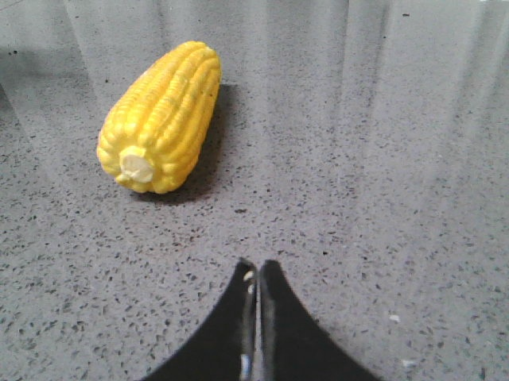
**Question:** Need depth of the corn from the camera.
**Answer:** About 7.3 inches.

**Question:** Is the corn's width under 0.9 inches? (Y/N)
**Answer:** N.

